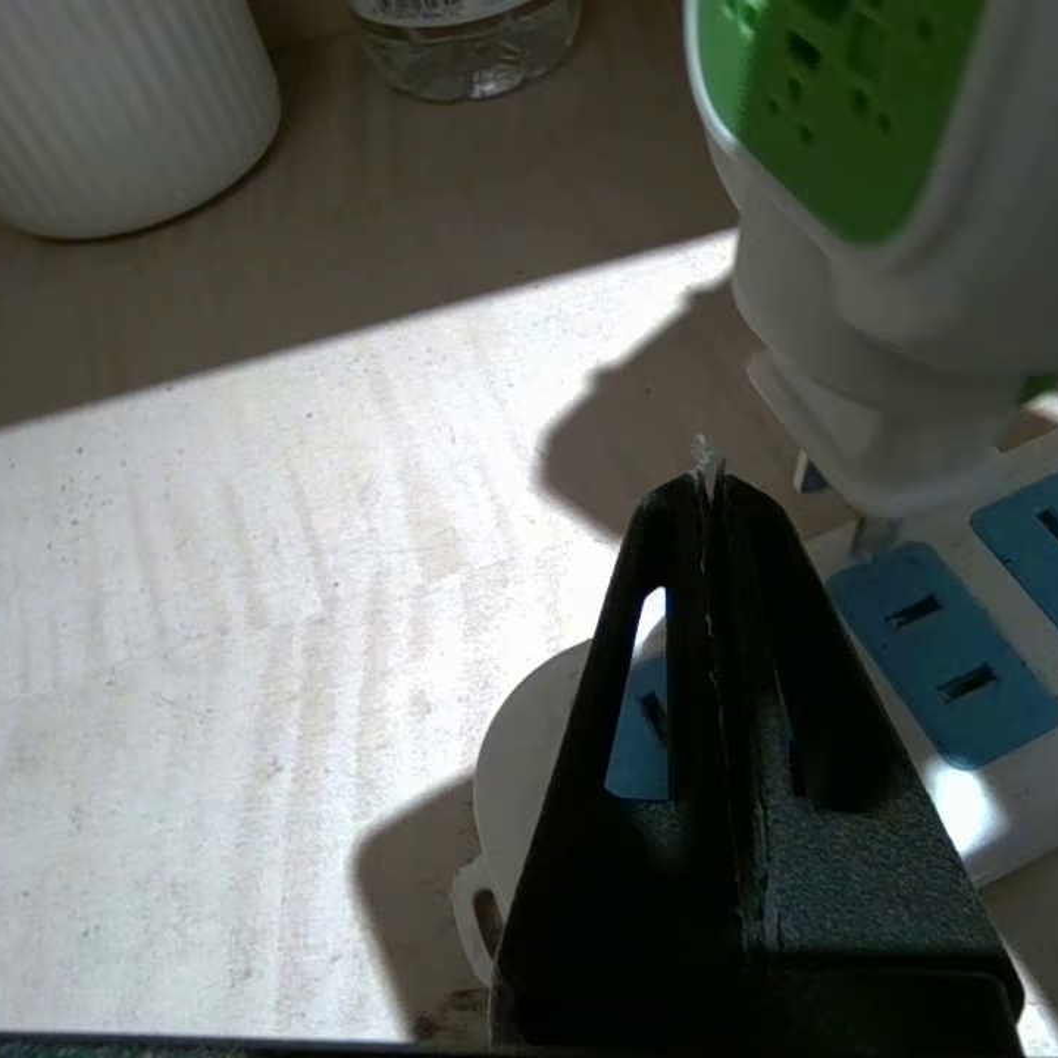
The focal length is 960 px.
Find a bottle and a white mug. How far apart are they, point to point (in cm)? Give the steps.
Bottle: pixel (460, 49), depth ≈ 28.2 cm
White mug: pixel (94, 105), depth ≈ 24.6 cm
Gap across the image ≈ 9.5 cm
Depth gap = 28.2 − 24.6 = 3.6 cm
Total distance = √(gap across the image² + depth gap²) = √(9.5² + 3.6²) = 10.2 cm
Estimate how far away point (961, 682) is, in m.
0.133
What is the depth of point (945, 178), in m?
0.062
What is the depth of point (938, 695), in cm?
13.1
